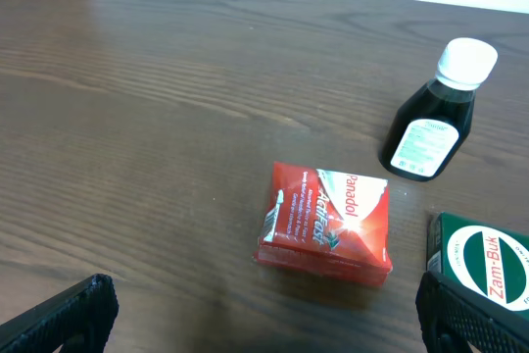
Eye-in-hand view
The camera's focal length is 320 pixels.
> If the photo were rotated a quarter turn clockwise, would the dark bottle at <429, 130> end up nearer the top or bottom?
bottom
> If the photo were rotated a quarter turn counterclockwise, would the dark bottle at <429, 130> end up nearer the top or bottom?
top
> With the camera turning rightward, would whatever is at the centre of the current view leave the shot earlier or later than the green Zam-Buk box at <486, 256>?
earlier
